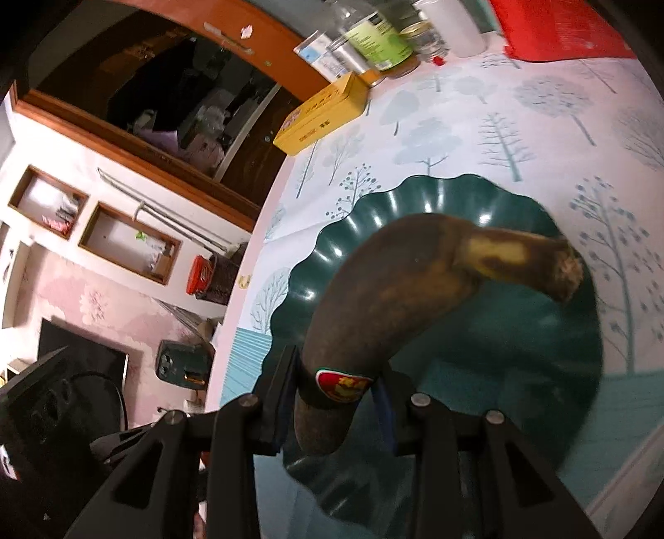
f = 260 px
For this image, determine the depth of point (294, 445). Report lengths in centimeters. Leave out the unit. 16.3
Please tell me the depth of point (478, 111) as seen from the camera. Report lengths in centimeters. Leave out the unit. 17.6
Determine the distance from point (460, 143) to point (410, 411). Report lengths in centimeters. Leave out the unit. 22.0
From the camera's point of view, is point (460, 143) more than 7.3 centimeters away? yep
